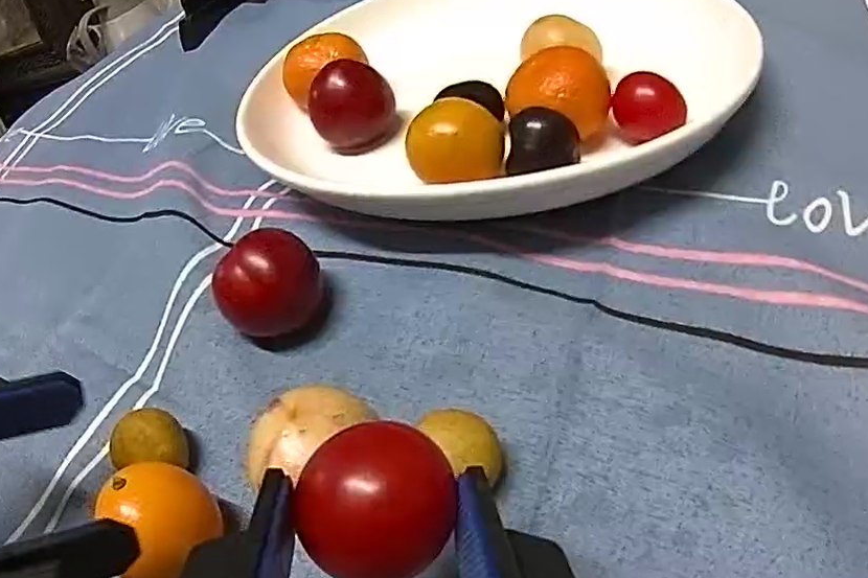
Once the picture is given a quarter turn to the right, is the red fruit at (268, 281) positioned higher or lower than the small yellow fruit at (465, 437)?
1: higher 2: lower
1
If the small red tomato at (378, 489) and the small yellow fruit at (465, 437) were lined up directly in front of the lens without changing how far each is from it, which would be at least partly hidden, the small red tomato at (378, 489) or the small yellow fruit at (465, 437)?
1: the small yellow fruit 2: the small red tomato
1
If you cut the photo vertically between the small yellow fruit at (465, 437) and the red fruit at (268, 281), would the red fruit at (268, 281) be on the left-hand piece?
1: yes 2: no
1
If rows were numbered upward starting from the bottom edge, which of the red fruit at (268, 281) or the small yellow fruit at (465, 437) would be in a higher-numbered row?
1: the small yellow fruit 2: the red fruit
2
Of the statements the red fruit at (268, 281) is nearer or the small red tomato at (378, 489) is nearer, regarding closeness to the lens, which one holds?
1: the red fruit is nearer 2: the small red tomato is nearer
2
